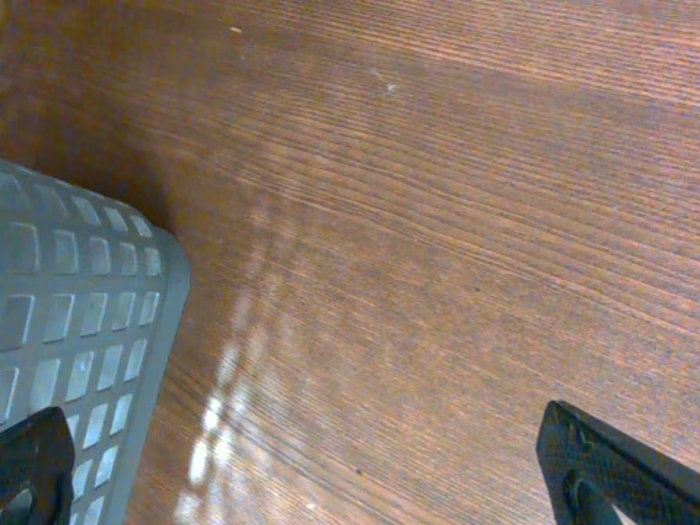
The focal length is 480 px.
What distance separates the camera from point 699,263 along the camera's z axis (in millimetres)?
240

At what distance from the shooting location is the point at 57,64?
402 millimetres

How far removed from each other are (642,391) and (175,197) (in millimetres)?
315

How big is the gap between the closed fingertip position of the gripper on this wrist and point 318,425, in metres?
0.22

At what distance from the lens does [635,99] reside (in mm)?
253

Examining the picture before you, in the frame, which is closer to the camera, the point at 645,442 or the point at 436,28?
the point at 645,442

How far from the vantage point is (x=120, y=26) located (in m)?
0.38

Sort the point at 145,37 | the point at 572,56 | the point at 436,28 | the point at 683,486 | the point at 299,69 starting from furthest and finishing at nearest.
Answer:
the point at 145,37 > the point at 299,69 > the point at 436,28 > the point at 572,56 > the point at 683,486

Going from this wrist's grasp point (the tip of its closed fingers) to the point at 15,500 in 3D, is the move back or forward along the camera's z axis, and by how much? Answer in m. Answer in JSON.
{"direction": "back", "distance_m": 0.018}

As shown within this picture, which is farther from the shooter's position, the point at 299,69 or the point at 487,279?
the point at 299,69

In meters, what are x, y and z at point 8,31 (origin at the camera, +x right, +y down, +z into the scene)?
(-0.332, -0.225, 0.430)

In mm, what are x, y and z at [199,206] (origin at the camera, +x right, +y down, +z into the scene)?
(-111, -41, 341)

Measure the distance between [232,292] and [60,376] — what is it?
12.5 centimetres

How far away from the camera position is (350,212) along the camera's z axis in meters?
0.30

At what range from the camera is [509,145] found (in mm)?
272

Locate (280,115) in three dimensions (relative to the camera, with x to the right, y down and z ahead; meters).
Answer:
(-0.048, -0.101, 0.322)

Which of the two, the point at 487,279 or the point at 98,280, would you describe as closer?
the point at 98,280

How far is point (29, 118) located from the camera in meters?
0.41

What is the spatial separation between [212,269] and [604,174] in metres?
0.25

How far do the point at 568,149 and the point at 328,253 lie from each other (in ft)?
0.48

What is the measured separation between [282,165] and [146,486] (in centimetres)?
25.9

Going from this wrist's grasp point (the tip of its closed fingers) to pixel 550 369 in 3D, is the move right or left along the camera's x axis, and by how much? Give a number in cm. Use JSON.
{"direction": "right", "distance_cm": 11.4}

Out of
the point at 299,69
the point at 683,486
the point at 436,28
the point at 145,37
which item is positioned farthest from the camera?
the point at 145,37

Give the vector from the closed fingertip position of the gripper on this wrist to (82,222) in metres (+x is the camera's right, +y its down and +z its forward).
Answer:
(-0.126, -0.054, 0.134)

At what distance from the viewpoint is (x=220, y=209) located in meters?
0.33

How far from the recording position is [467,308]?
27.4 cm
